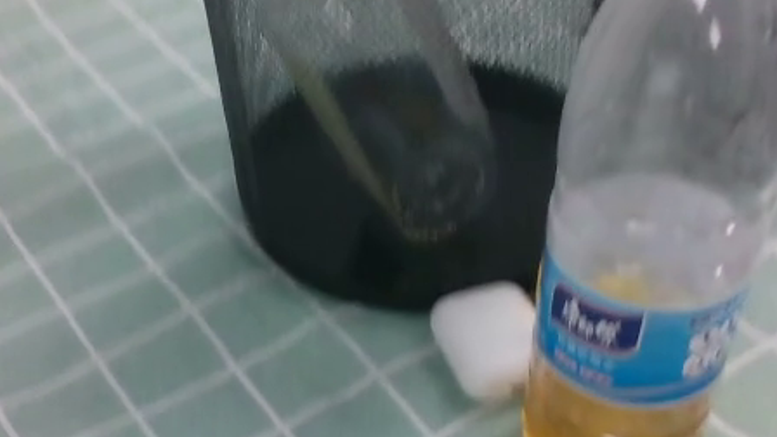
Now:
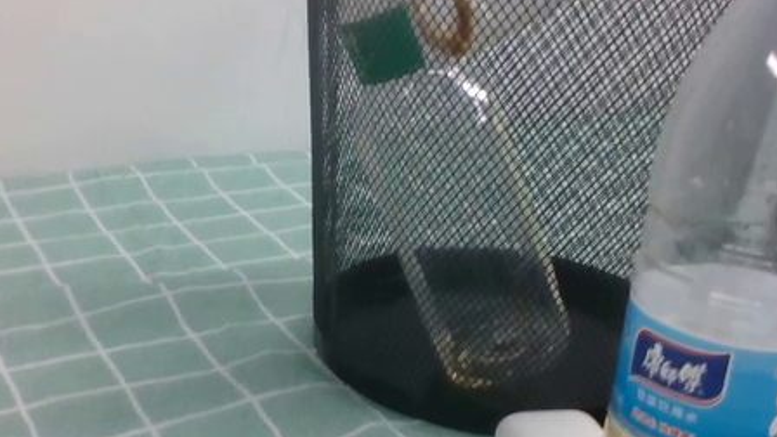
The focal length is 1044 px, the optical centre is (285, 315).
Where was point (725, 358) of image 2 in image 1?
[638, 318]
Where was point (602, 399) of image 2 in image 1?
[532, 262]
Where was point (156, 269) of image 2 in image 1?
[67, 133]
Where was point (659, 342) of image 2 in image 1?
[575, 298]
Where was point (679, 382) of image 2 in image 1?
[595, 336]
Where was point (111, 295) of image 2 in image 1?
[27, 180]
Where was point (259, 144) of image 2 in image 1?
out of view
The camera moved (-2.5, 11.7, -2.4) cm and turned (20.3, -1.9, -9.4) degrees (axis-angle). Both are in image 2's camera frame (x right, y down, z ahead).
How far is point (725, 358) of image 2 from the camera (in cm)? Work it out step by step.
Same point in image 1: (638, 318)
Lens distortion: small
Without the rotation = (638, 318) rotated by (-20.3, 1.9, 9.4) degrees = (669, 774)
Shift in y = 774 - 358 = 416 px
Pixels from centre = 774 - 315 = 459 px
Depth = (focal length * move down - pixels from centre * move ahead) / shift = (1044 * 11.7 - 459 * (-2.4)) / 416 = (12214.8 - (-1101.6)) / 416 = 13316.4 / 416 = 32.0 cm
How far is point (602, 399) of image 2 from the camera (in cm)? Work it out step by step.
Same point in image 1: (532, 262)
Lens distortion: small
Without the rotation = (532, 262) rotated by (-20.3, 1.9, 9.4) degrees = (557, 690)
Shift in y = 690 - 399 = 291 px
Pixels from centre = 690 - 315 = 375 px
Depth = (focal length * move down - pixels from centre * move ahead) / shift = (1044 * 11.7 - 375 * (-2.4)) / 291 = (12214.8 - (-900)) / 291 = 13114.8 / 291 = 45.1 cm
